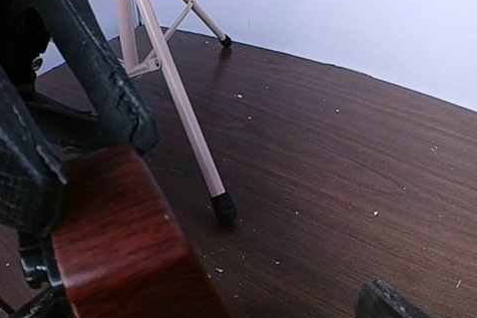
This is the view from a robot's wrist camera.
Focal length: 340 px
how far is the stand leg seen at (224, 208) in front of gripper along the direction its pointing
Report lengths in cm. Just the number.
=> 17.5
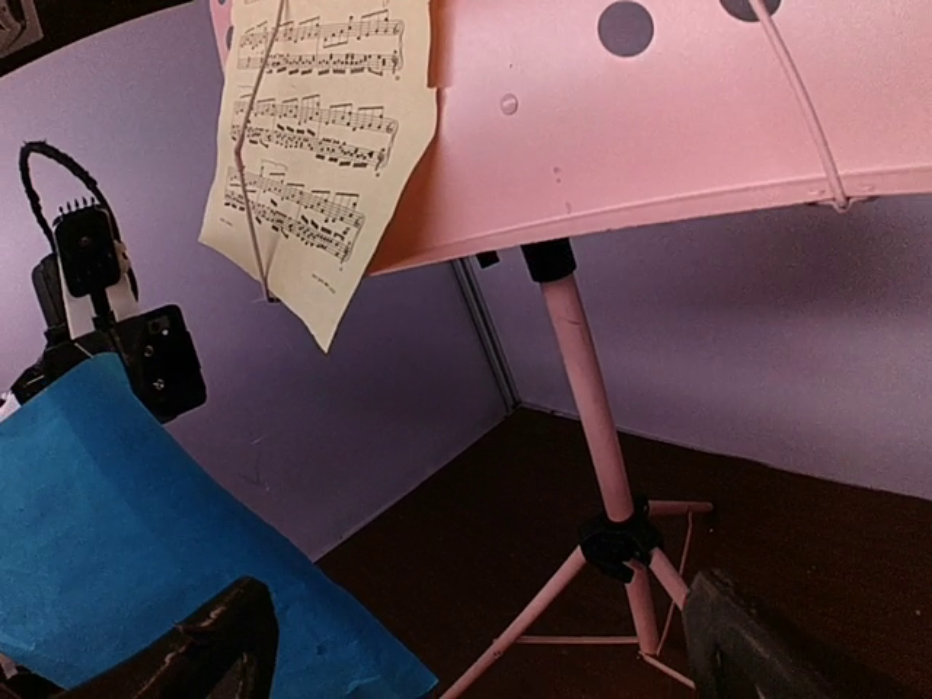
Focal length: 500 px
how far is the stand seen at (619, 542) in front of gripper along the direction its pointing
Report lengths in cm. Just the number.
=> 16.1
